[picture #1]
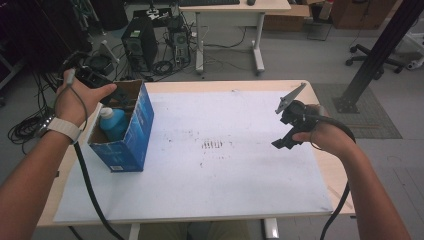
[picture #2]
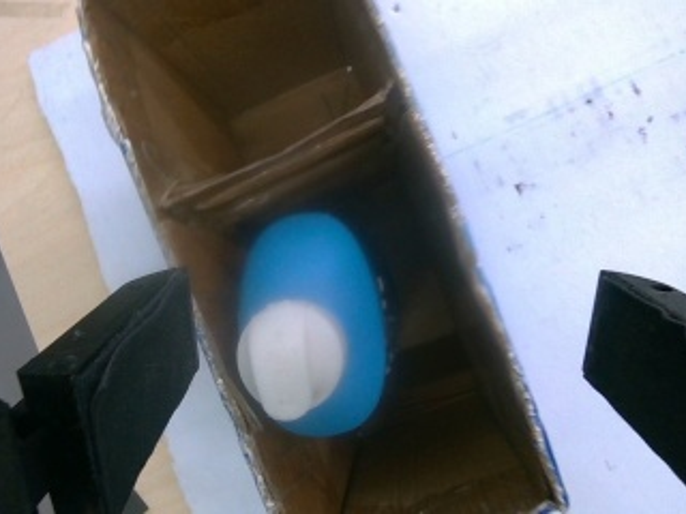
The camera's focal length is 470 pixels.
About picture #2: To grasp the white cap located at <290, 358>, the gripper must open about 3.1 cm.
